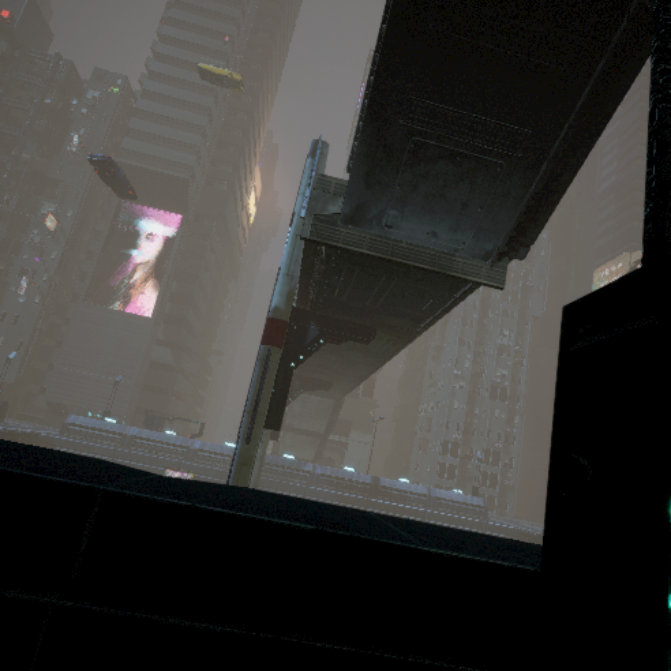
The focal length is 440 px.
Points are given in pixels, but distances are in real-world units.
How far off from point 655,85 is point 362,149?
9263 millimetres

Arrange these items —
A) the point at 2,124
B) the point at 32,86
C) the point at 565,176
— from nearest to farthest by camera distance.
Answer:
the point at 565,176 < the point at 2,124 < the point at 32,86

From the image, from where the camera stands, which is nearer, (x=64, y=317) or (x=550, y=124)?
(x=550, y=124)

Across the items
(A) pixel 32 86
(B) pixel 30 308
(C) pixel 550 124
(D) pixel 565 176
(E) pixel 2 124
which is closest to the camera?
(C) pixel 550 124

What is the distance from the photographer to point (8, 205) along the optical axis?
5758cm

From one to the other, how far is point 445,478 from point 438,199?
52.6m

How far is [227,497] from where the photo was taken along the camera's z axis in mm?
2081

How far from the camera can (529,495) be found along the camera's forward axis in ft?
242

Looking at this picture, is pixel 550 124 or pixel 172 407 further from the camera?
pixel 172 407

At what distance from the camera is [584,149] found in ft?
33.0

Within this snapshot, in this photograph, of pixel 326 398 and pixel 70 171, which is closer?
pixel 326 398

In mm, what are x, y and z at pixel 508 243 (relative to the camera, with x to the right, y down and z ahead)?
(4457, -2319, 11390)

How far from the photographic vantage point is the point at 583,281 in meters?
79.6

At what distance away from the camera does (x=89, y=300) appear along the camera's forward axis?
57.5 meters

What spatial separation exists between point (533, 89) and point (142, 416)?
2166 inches

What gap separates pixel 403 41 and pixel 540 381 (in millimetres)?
77337

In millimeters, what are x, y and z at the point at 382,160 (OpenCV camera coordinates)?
(1109, -4016, 10435)

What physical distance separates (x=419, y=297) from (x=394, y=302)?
103 centimetres

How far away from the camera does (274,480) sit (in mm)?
40704

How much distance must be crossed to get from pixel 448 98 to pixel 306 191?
898 cm

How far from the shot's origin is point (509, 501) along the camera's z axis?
2307 inches

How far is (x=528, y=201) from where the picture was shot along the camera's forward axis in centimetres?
1055

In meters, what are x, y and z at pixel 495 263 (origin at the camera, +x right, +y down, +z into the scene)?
(4.27, -1.85, 11.71)
